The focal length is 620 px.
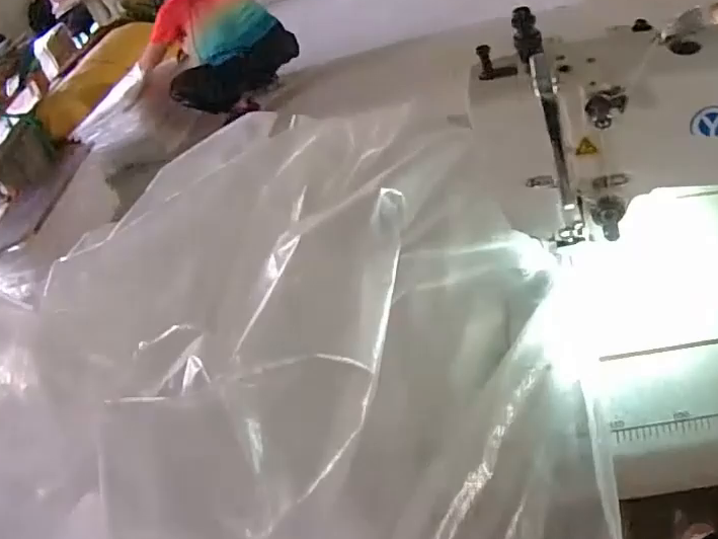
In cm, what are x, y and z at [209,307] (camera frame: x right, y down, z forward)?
(-14.5, 3.3, 58.5)

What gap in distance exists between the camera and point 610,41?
39.0cm

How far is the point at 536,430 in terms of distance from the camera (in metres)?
0.431

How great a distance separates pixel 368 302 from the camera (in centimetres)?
47.8

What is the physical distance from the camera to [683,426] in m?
0.398

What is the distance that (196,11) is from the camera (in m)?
2.313

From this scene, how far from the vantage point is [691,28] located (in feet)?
1.137

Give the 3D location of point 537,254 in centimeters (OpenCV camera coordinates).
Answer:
(16.5, -1.4, 56.2)

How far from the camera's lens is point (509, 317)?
517 millimetres

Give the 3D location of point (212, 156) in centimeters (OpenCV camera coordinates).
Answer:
(-17.3, -13.0, 70.2)

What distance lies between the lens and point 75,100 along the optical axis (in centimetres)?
272.5

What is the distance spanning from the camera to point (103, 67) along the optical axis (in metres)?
2.713
